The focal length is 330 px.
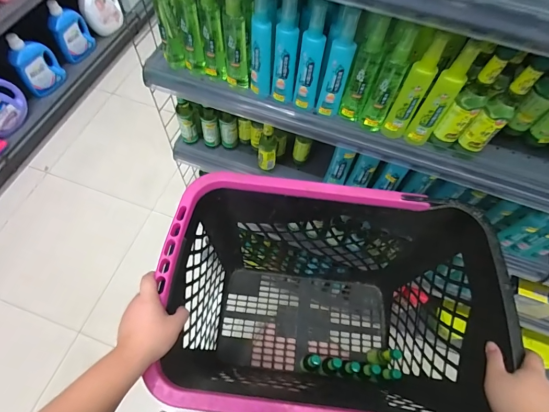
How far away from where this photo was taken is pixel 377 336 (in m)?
0.909

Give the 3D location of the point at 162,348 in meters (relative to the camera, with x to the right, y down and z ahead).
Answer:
(-0.153, 0.194, 0.446)

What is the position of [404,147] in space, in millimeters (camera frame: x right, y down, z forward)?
(220, -100, 558)

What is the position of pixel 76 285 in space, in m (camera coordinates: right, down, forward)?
(-1.064, 0.428, 1.763)

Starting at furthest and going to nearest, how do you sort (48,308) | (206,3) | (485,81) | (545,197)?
(48,308), (545,197), (206,3), (485,81)

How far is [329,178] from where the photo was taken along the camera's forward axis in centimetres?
71.9

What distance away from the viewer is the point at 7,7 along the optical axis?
1417 mm

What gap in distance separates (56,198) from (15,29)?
2.561 feet

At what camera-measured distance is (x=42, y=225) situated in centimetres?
163.8

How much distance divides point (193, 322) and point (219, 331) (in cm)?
23.2

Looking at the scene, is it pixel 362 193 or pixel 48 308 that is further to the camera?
pixel 48 308

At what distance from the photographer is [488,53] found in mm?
433

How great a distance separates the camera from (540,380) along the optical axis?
0.447m

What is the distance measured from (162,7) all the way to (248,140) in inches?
13.45

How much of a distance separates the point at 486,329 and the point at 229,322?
61.2 centimetres

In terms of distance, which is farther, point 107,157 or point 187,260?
point 107,157

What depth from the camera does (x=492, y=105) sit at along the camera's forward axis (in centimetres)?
45.7

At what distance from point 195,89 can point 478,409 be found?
0.751 meters

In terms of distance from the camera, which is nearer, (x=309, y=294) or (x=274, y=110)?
(x=274, y=110)

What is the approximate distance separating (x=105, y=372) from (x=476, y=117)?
1.960 ft

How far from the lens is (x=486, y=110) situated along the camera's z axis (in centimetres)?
45.6

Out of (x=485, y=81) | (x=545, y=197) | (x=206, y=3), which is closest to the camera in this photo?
(x=485, y=81)

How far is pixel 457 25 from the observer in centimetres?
44.2
